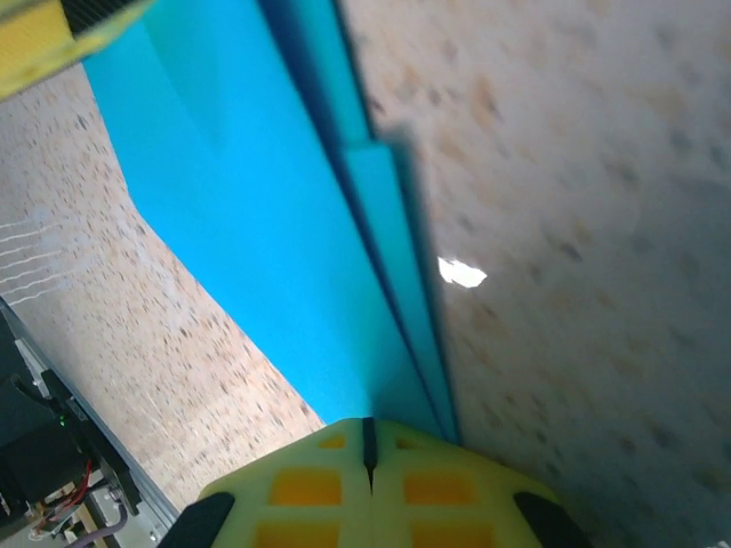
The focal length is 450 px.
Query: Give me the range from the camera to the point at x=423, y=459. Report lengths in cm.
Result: 7.2 centimeters
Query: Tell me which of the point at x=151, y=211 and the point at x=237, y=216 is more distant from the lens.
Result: the point at x=151, y=211
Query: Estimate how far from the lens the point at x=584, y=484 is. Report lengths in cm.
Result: 6.4 centimeters
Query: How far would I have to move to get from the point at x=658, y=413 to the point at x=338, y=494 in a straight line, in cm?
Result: 4.2 centimeters
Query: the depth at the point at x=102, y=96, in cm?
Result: 12.1 centimeters
